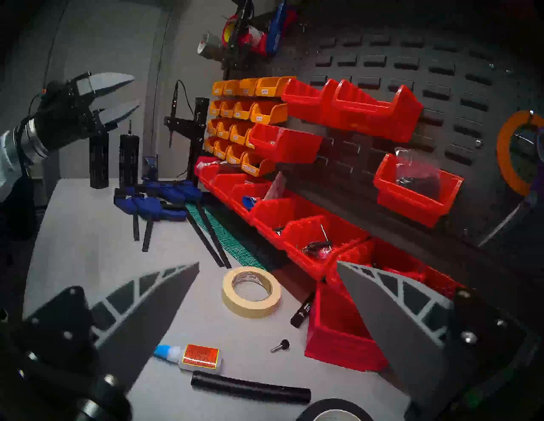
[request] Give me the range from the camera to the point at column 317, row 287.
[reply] 35.7 cm
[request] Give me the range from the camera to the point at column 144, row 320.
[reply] 6.7 cm
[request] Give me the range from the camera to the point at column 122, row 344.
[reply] 5.5 cm
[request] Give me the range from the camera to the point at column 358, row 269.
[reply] 9.2 cm
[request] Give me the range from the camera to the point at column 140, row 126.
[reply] 202.2 cm
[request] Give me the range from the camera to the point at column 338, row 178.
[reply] 50.0 cm
